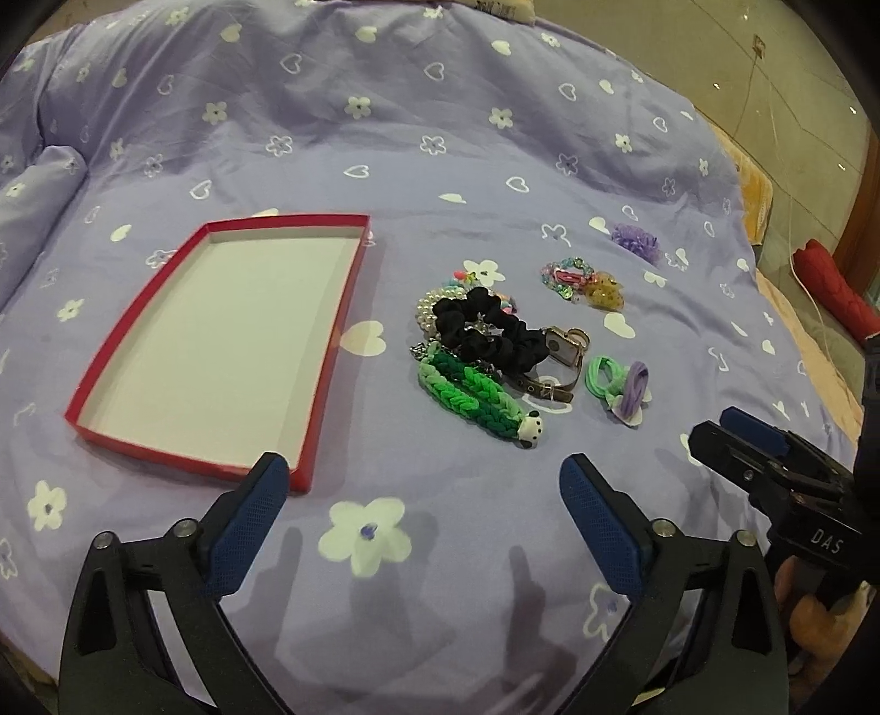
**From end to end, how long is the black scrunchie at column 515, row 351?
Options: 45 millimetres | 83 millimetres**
83 millimetres

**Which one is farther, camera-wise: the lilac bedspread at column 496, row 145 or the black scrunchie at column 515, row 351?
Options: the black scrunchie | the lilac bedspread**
the lilac bedspread

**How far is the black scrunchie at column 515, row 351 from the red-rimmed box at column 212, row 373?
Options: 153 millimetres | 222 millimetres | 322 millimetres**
222 millimetres

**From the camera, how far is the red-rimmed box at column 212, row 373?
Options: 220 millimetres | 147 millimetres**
220 millimetres

